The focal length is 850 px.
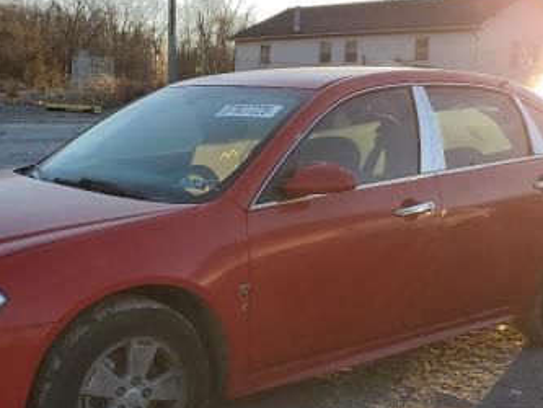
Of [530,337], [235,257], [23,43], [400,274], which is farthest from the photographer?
[23,43]

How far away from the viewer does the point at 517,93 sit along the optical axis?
16.7 feet

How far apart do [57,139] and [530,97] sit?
45.8ft

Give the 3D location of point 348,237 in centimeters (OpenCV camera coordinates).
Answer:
(34, 15, 384)

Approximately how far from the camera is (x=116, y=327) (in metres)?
3.08

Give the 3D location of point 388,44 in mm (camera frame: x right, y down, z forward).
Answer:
(6918, -9433, 52846)

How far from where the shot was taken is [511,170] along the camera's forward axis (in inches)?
186

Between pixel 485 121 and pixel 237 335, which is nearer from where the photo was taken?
pixel 237 335

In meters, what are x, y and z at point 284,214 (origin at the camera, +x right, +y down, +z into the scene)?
(0.05, 0.05, 3.64)

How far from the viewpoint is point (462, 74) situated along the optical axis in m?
4.82

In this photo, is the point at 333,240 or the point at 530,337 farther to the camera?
the point at 530,337

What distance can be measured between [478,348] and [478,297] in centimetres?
67

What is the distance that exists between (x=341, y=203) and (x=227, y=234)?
0.65m

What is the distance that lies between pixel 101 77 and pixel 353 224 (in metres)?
32.0

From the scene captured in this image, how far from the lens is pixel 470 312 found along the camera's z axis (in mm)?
4567

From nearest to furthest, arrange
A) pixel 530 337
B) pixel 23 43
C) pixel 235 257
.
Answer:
pixel 235 257, pixel 530 337, pixel 23 43

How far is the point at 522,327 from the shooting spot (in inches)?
201

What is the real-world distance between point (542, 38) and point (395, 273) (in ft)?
178

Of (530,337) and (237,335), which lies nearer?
(237,335)

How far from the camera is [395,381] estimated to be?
4.49m

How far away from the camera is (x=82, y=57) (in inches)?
1328

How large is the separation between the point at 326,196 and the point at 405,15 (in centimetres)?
5109

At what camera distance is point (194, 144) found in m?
4.06
